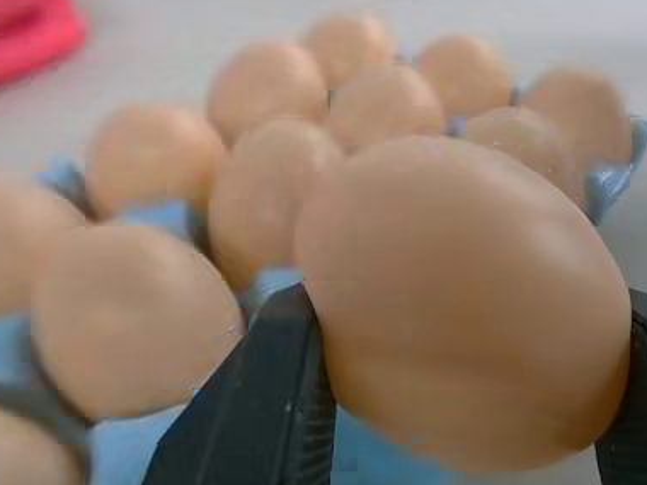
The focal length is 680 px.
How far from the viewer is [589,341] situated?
74 mm

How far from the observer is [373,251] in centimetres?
8.0

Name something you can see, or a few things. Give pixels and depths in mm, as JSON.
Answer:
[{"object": "tan egg", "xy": [463, 296], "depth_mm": 76}]

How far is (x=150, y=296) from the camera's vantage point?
0.150 metres

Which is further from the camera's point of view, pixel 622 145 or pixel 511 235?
pixel 622 145

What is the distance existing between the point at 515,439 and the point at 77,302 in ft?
0.342

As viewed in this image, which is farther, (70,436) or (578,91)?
(578,91)

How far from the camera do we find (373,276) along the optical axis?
8.0 cm

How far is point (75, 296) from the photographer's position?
0.490 ft

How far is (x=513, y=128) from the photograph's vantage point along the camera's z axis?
198 mm

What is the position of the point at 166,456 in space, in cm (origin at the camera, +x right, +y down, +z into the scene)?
(-1.5, 2.1, 6.8)

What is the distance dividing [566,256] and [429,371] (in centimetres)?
2.1

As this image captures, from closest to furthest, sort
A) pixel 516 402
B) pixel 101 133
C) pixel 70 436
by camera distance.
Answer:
pixel 516 402 < pixel 70 436 < pixel 101 133

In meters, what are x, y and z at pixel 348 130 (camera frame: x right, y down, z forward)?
(0.008, -0.036, 0.214)

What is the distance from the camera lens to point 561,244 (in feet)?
0.254

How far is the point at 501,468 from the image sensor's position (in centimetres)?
7.9
